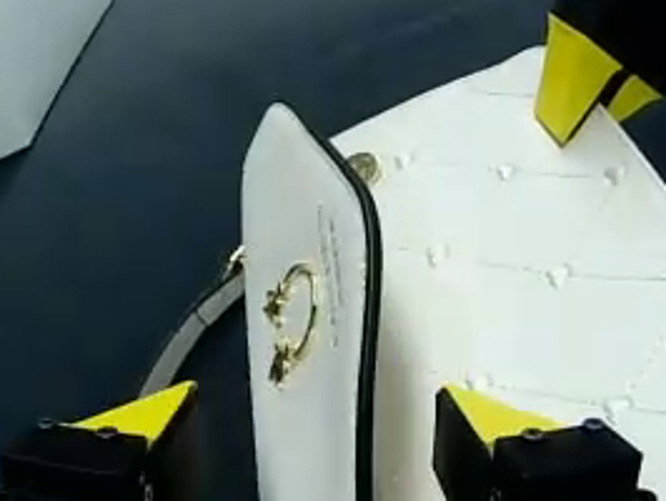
What is the distance between the camera and the bag located at (594, 334)? Roughly is fine. Reply in plain English.
The range from the camera to the bag located at (594, 334) is 0.13 m.
What is the distance between the camera and pixel (71, 299)? Roughly is fine. Reply in plain English.
The range from the camera to pixel (71, 299) is 0.29 m.
What is the distance between the camera and pixel (657, 346)? Roughly is fine. Reply in plain English.
The range from the camera to pixel (657, 346) is 0.12 m.
What is the distance between the camera and pixel (579, 171)? Roughly is fine. Reply in plain English.
The range from the camera to pixel (579, 171) is 0.16 m.
What is the distance between the camera and pixel (191, 154)? Roughly is fine. Reply in plain English.
The range from the camera to pixel (191, 154) is 0.33 m.
What is the distance between the camera and pixel (279, 76)? Roughly is fine. Reply in plain English.
The range from the camera to pixel (279, 76) is 0.35 m.
